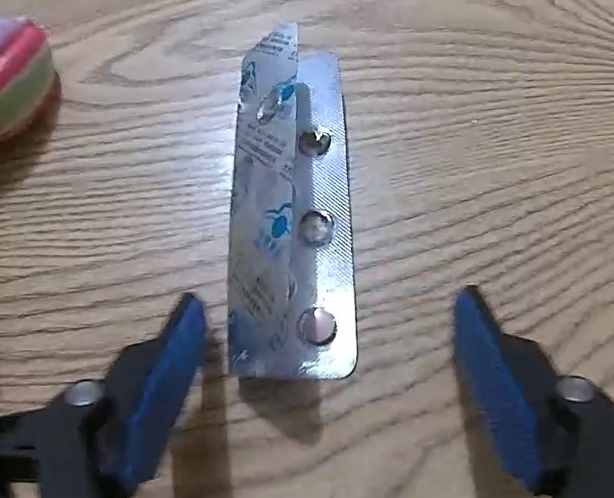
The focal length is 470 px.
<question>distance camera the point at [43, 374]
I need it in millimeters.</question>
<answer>130</answer>
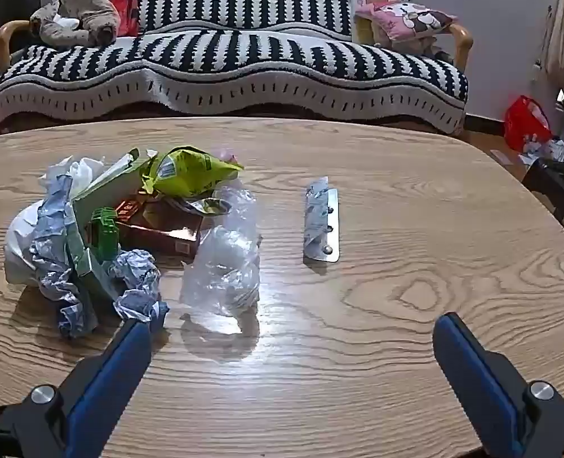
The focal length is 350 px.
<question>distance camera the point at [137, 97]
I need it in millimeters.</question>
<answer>889</answer>
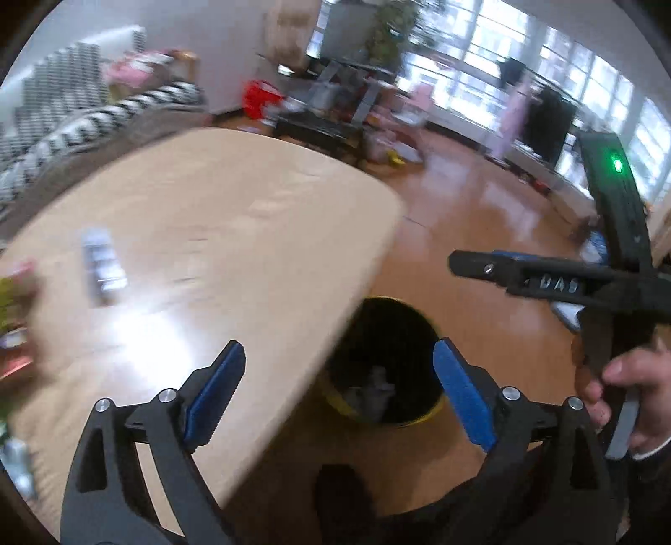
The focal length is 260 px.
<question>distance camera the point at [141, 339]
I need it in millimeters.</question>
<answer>160</answer>
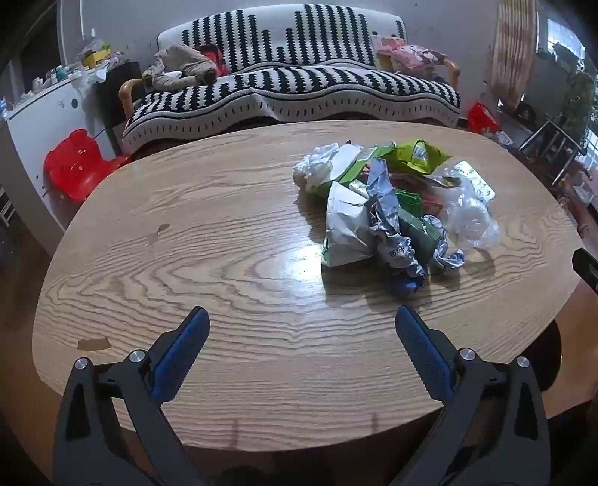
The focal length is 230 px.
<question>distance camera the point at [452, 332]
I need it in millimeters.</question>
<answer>171</answer>
